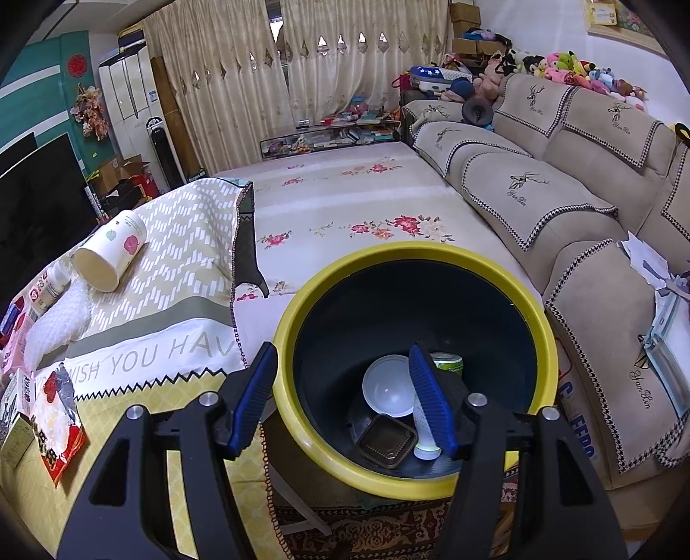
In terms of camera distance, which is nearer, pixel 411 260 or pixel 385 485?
pixel 385 485

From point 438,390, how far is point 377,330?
238mm

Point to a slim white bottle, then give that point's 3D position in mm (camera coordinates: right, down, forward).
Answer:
(423, 435), at (106, 202, 294)

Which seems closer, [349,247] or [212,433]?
[212,433]

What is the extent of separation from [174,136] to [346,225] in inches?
81.29

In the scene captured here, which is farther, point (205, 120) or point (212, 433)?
point (205, 120)

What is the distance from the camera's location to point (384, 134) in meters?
2.047

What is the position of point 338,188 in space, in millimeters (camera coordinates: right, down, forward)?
(-25, -536, 1456)

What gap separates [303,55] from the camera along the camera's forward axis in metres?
1.795

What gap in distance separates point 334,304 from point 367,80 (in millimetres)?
2652

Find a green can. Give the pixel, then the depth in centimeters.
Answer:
[449,362], 28.5 centimeters

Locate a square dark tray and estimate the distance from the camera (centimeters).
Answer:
(386, 442), 31.5 centimeters

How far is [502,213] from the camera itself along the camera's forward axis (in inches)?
33.77

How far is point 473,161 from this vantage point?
1.035 metres

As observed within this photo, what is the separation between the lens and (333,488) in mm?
584

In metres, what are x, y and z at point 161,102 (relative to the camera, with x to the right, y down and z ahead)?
(-1.668, -1.655, 1.585)

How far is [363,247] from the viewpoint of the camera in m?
1.031

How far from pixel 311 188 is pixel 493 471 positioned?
1588 mm

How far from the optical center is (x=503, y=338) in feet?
0.733

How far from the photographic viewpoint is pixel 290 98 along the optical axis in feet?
6.963

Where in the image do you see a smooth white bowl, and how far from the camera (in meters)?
[384, 384], 0.344 meters

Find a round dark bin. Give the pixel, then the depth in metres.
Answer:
(535,328), 0.178 metres
